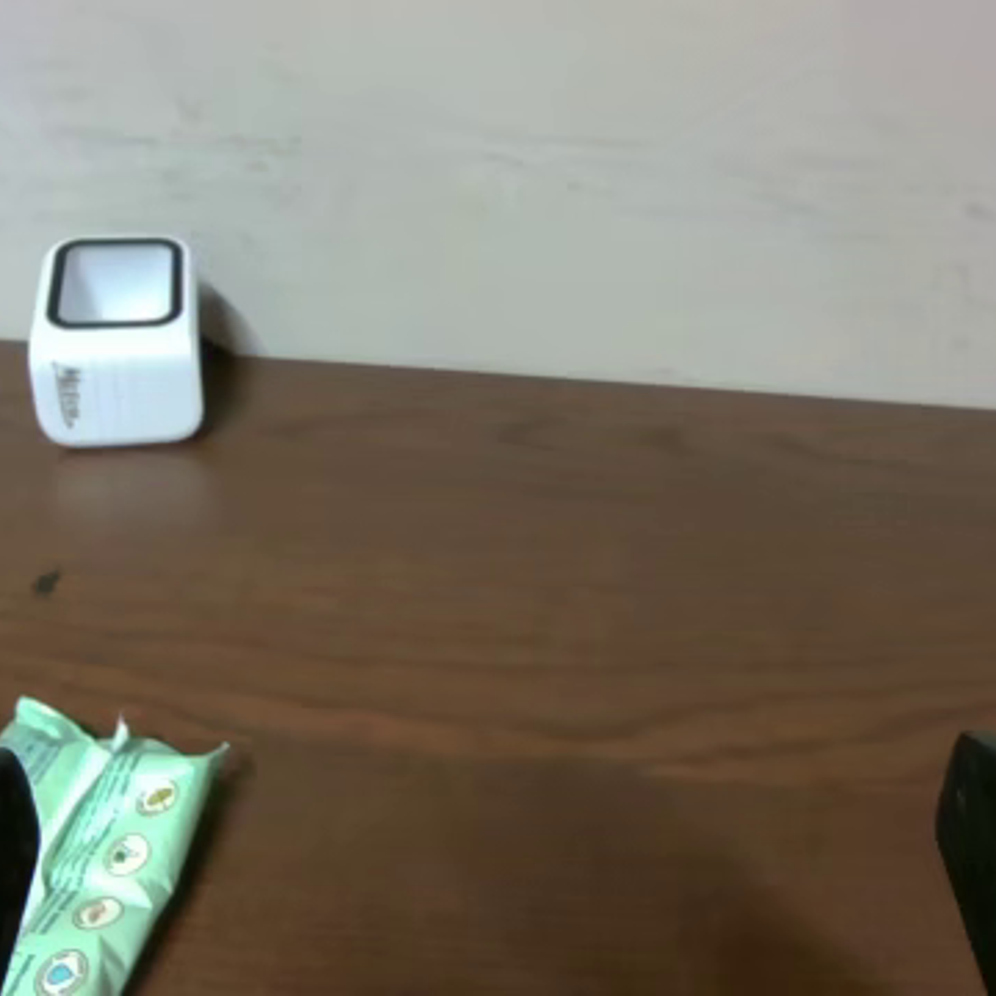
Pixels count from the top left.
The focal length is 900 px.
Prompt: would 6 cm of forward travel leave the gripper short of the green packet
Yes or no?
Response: Yes

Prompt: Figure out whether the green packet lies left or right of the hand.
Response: Left

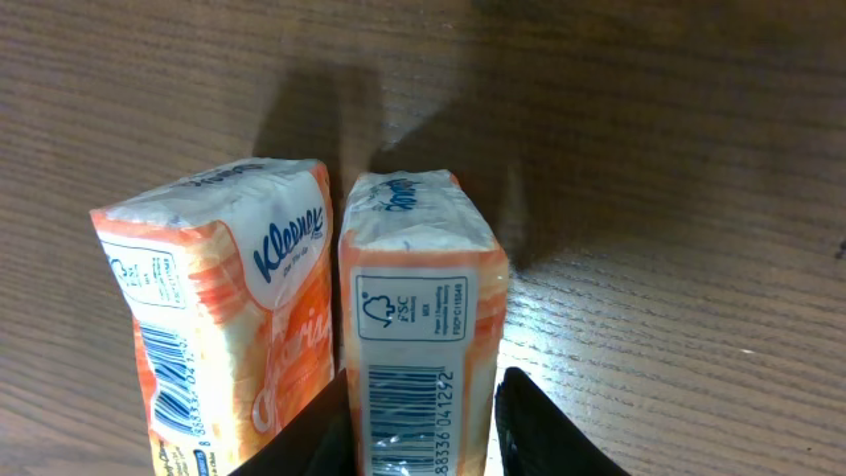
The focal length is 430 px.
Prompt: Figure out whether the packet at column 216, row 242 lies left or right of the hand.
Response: Left

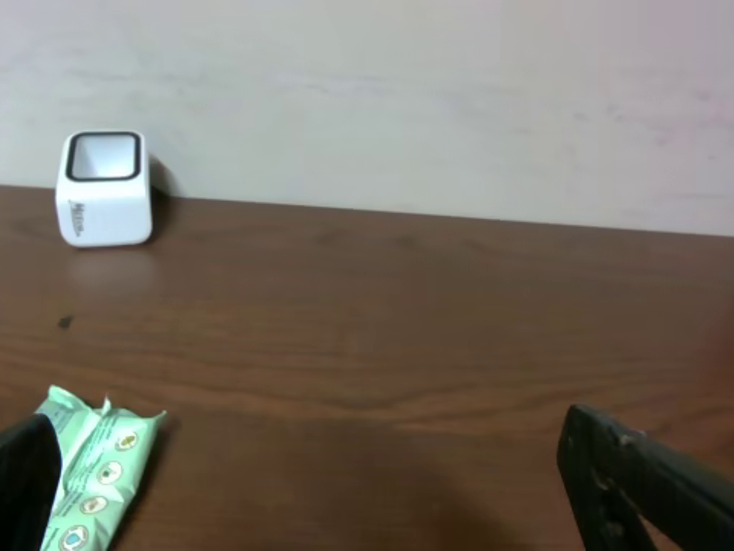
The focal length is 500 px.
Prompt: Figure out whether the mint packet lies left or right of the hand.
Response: Left

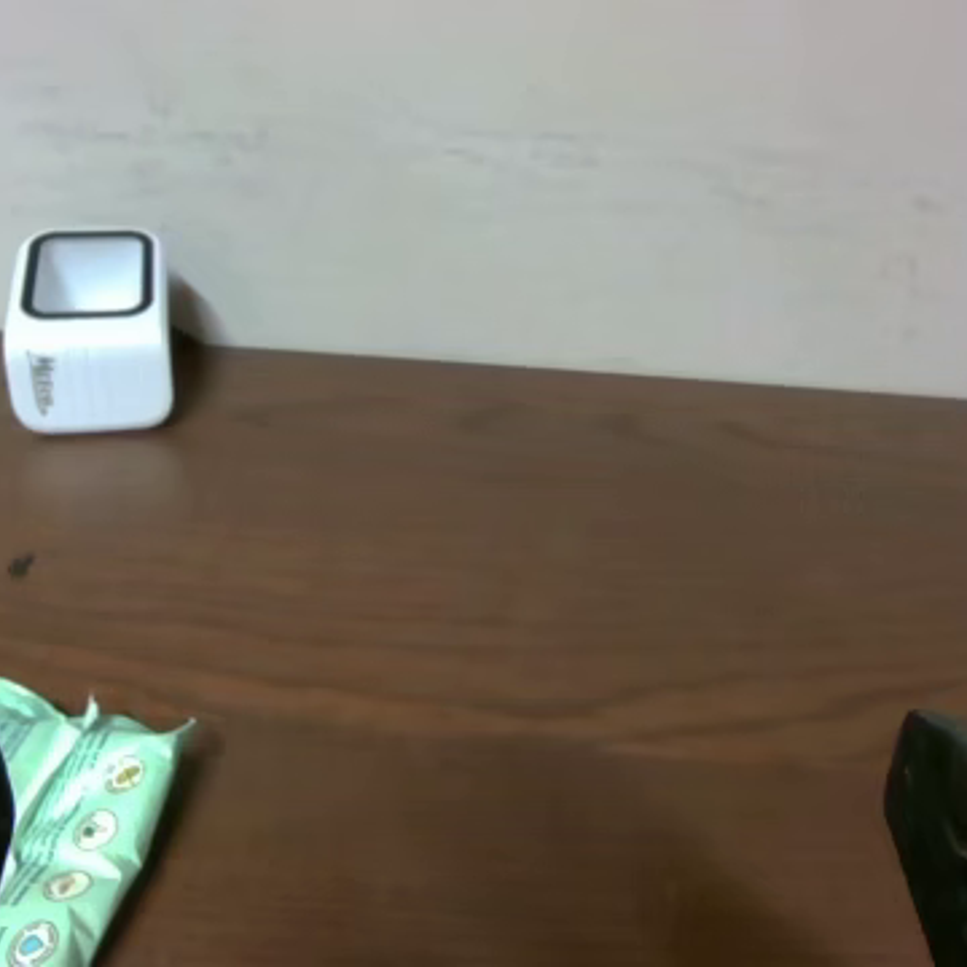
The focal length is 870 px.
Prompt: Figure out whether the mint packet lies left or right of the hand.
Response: Left

